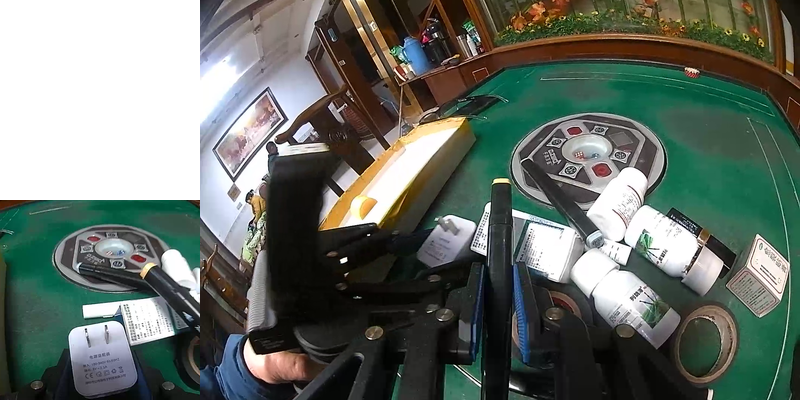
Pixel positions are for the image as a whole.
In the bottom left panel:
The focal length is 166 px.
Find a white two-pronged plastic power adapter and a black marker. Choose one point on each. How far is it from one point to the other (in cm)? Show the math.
White two-pronged plastic power adapter: at (101, 360), depth: about 10.4 cm
Black marker: at (174, 293), depth: about 10.0 cm
Offset in the image plane: about 6.4 cm
Depth offset = 10.4 - 10.0 = 0.4 cm
Distance = sqrt(offset in the image plane^2 + depth offset^2) = sqrt(6.4^2 + 0.4^2) = 6.4 cm
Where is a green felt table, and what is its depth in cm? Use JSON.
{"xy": [39, 297], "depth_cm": 19.0}
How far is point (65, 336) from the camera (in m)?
0.158
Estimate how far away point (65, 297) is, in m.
0.188
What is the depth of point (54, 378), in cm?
8.5
